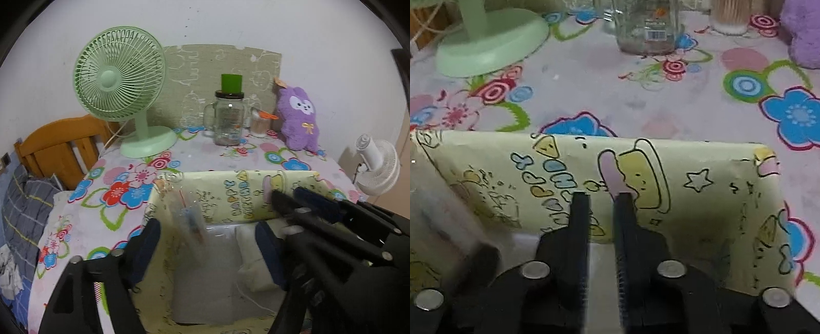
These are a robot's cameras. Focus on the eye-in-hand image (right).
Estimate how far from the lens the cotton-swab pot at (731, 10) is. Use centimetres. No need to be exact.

37 centimetres.

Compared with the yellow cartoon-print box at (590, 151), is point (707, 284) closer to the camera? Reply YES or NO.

YES.

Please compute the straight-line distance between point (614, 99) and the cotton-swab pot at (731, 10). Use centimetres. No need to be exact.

20 centimetres.

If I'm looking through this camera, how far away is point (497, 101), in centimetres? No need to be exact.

35 centimetres.

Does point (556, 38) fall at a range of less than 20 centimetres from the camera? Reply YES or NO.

NO.

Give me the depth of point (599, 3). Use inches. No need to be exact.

19 inches.

